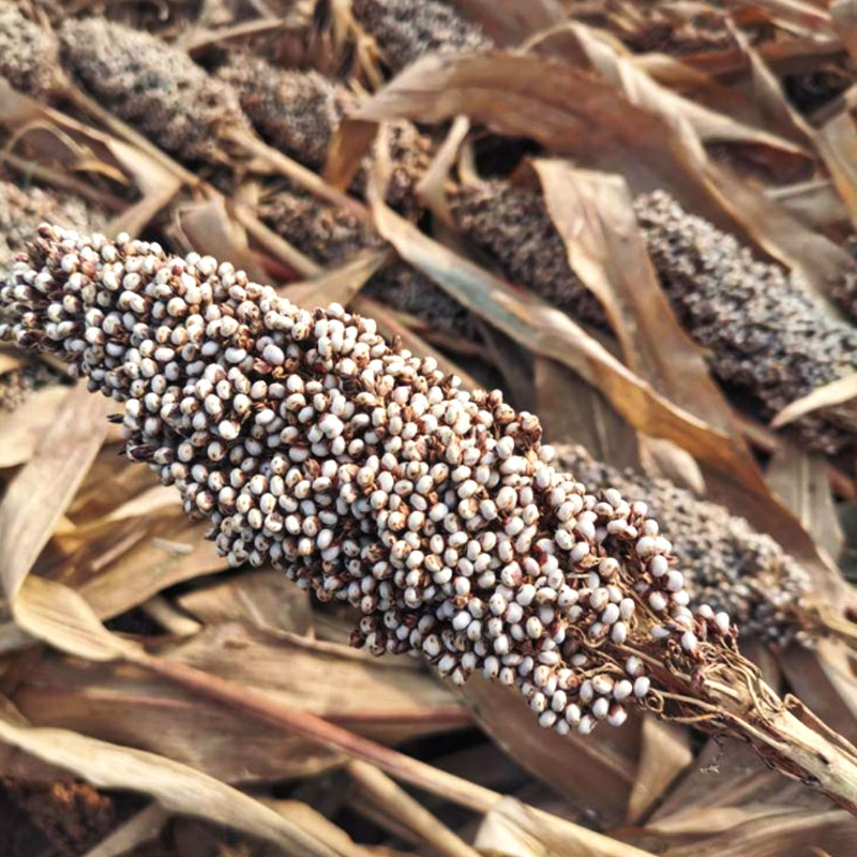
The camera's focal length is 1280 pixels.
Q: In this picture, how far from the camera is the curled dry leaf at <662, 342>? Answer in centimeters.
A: 34.6 cm
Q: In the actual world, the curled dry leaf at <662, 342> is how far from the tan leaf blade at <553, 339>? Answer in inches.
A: 1.2 in
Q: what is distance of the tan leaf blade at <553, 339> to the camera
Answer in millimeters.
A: 342 mm
